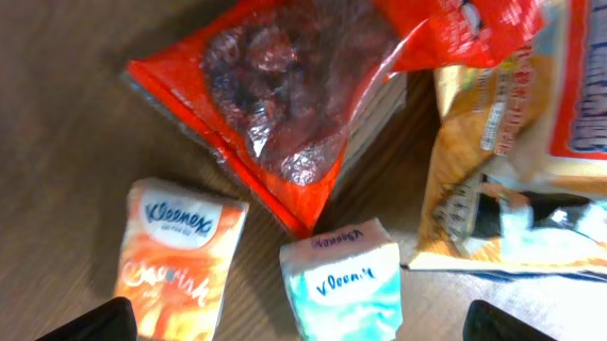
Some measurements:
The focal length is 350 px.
How much up or down, in gripper terms, separates the jaws' aim from the red bag @ (264,81)?
Answer:
Up 5.3 centimetres.
Does the hand's line of travel pass the small teal packet @ (340,264) at a distance of 5.1 centimetres or less? (Y/N)
Answer:
Y.
Along the approach direction, how far is the small teal packet @ (340,264) past the fingertips?
Answer:
Roughly 5.8 centimetres.
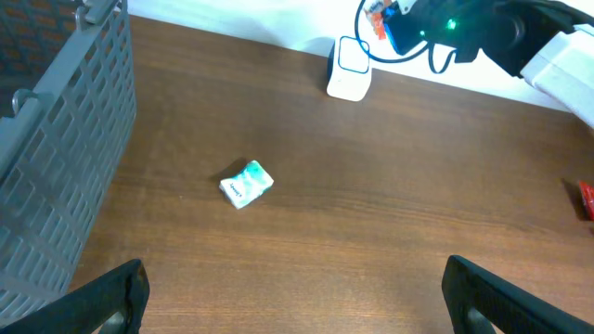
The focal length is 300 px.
Along the approach direction, how far is the small teal packet @ (246,186) past the fingertips?
Answer:
Roughly 35.2 centimetres.
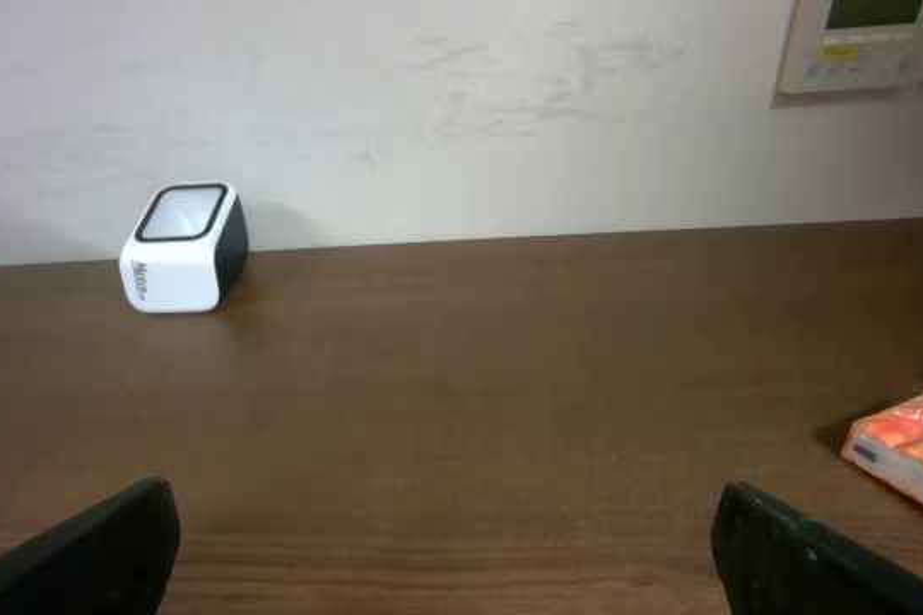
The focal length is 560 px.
Along the approach direction, how far is the orange packet @ (920,445) past the fingertips?
Answer:
Roughly 16.5 centimetres.
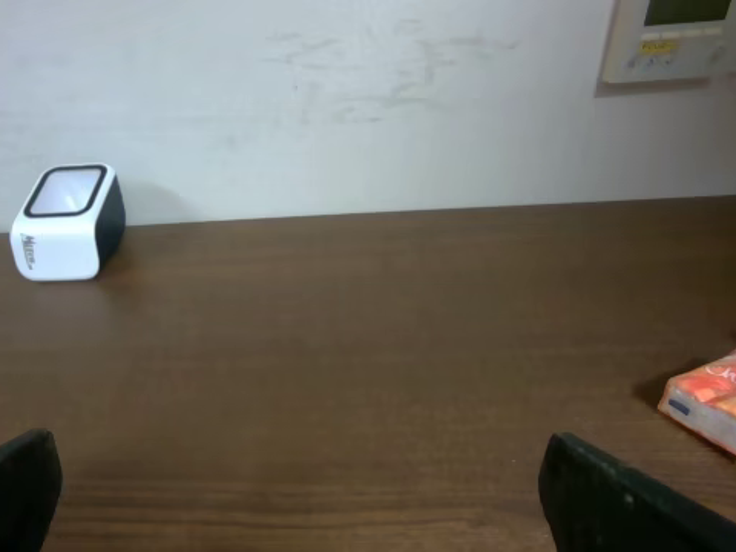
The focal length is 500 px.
Along the approach direction, how far is the orange packet @ (729,399) past the fingertips?
Answer:
Roughly 16.4 centimetres.
